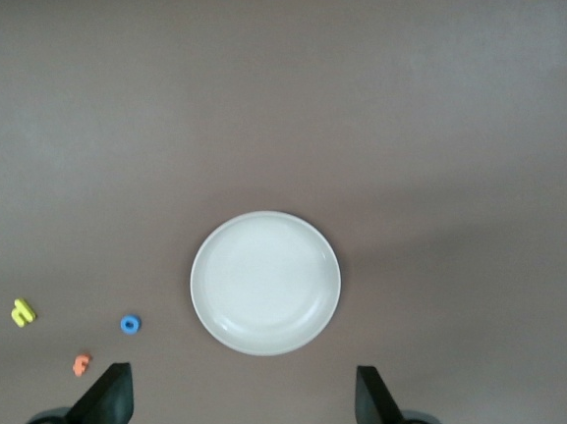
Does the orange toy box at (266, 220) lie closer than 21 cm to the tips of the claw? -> No orange toy box in this image
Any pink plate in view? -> No
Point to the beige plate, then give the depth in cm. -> (265, 282), 52.2 cm
